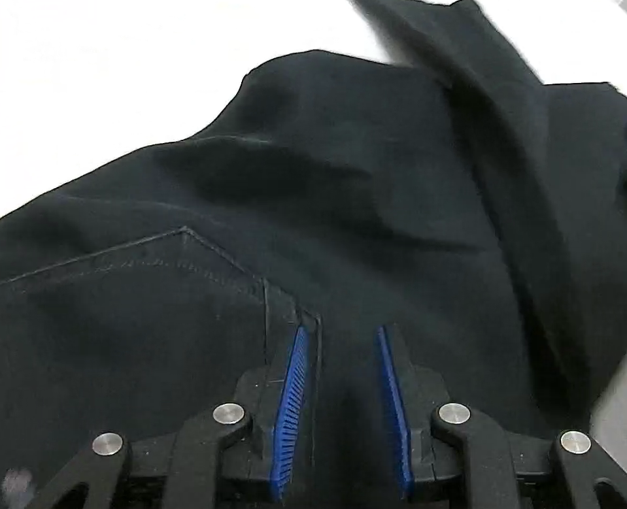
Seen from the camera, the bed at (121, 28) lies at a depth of 31.4 cm.
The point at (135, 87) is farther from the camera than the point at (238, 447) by 19.8 cm.
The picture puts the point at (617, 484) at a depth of 5.2 cm.
